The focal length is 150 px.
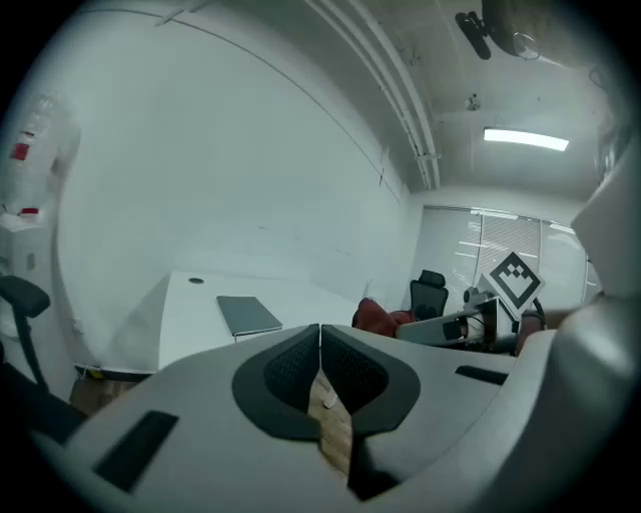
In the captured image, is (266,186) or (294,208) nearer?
(266,186)

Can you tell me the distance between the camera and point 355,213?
1661mm

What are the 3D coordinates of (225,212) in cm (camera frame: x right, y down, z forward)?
(-53.6, -24.0, 74.5)

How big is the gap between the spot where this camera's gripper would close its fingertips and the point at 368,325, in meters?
0.11

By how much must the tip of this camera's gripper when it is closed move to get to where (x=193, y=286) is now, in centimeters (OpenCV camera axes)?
(-54.3, 7.2, 40.5)

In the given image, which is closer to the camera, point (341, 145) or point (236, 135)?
point (236, 135)

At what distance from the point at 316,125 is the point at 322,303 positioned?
1.42 metres

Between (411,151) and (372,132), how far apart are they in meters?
2.05

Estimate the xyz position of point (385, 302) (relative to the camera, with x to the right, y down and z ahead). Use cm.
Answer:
(133.5, 98.3, 301.0)

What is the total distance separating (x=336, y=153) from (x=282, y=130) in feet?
1.96

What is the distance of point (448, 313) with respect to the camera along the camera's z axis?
2.66 m

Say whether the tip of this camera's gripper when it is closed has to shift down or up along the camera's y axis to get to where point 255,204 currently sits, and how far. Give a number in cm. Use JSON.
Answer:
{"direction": "up", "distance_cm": 36.8}

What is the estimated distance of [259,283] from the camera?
862mm

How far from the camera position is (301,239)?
1.18 m

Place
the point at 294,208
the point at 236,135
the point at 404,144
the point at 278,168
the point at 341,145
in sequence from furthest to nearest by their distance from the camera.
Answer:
the point at 404,144 → the point at 341,145 → the point at 294,208 → the point at 278,168 → the point at 236,135

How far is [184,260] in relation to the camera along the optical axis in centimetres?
62.3

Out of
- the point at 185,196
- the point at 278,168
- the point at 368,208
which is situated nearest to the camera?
the point at 185,196

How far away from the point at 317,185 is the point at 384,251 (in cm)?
175.6

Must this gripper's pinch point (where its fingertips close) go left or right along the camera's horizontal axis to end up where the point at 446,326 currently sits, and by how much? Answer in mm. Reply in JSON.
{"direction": "right", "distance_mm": 136}

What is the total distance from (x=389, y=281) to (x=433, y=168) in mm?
2444

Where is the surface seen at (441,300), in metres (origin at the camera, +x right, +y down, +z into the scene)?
(1.762, 0.656, 1.863)

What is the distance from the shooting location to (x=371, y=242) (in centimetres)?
206.6

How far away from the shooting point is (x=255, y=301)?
0.57m

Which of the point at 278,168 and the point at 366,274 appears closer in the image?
the point at 278,168

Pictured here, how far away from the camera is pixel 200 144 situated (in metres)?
0.56

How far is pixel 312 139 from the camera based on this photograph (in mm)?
1079

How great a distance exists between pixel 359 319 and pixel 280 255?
92.7 centimetres
